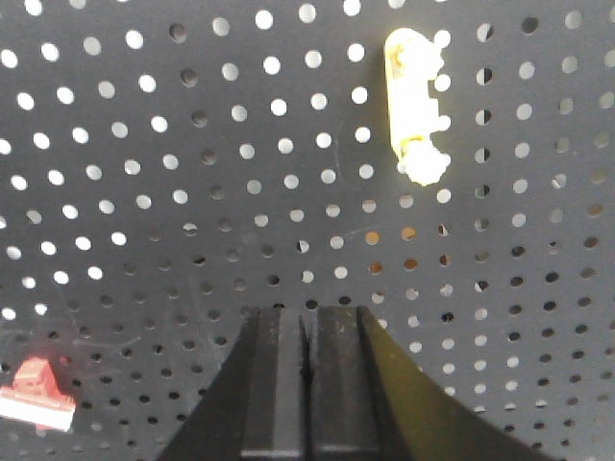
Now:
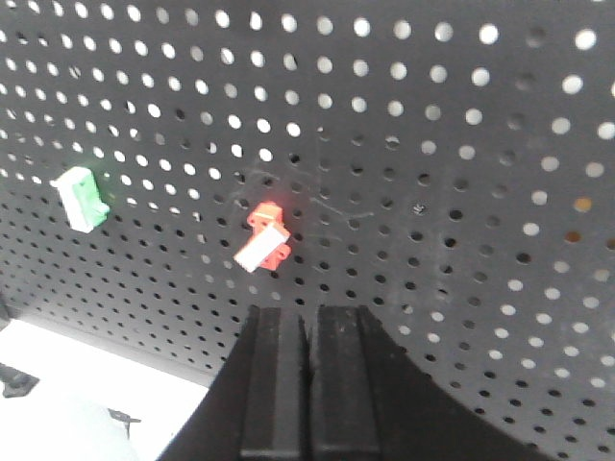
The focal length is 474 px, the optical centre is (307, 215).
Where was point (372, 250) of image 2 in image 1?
[154, 371]
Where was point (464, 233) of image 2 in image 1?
[228, 329]
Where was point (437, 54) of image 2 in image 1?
[134, 185]
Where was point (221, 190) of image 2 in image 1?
out of view
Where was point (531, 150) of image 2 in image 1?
[248, 244]
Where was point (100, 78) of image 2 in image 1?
out of view
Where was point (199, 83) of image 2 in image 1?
out of view
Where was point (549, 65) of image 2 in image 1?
[229, 175]
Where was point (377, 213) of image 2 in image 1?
[144, 336]
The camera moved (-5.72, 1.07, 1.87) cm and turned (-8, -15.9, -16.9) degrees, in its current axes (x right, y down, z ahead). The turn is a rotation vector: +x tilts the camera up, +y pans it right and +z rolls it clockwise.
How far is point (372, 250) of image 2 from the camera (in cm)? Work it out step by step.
Match in image 1: (154, 371)
Lens distortion: small
With the camera's turn undone = (154, 371) rotated by (8, 15.9, 16.9) degrees = (266, 266)
Parallax in x = 266 − 372 = -106 px
Pixels from centre = 266 − 307 = -41 px
Depth = (focal length × move right − pixels from centre × move ahead) ÷ parallax = (474 × (-5.72) − (-41) × 1.87) ÷ (-106) = (-2711.28 − (-76.67)) ÷ (-106) = -2634.61 ÷ (-106) = 24.9 cm
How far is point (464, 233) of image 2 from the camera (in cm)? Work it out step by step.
Match in image 1: (228, 329)
Lens distortion: small
With the camera's turn undone = (228, 329) rotated by (8, 15.9, 16.9) degrees = (340, 252)
Parallax in x = 340 − 464 = -124 px
Pixels from centre = 340 − 307 = 33 px
Depth = (focal length × move right − pixels from centre × move ahead) ÷ parallax = (474 × (-5.72) − 33 × 1.87) ÷ (-124) = (-2711.28 − 61.71) ÷ (-124) = -2772.99 ÷ (-124) = 22.4 cm
